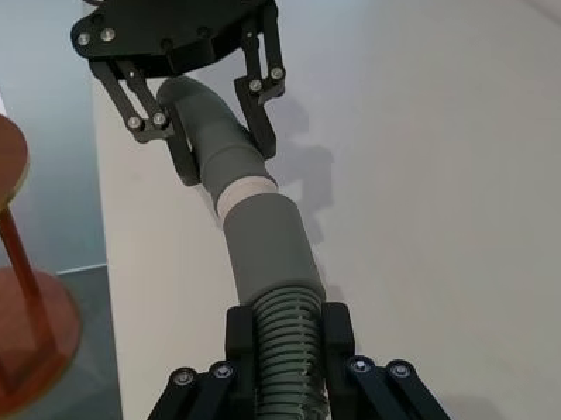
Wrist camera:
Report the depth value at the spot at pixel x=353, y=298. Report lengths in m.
About 0.327m.
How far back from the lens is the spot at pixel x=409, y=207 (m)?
The spot at pixel x=409, y=207 sits about 0.387m away.
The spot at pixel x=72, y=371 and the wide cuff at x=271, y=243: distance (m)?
About 1.058m, straight-line.
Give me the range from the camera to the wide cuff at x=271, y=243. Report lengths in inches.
It's about 6.8in away.
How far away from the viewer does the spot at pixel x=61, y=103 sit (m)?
Looks like 0.996m.
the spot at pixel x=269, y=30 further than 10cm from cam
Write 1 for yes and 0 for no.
1
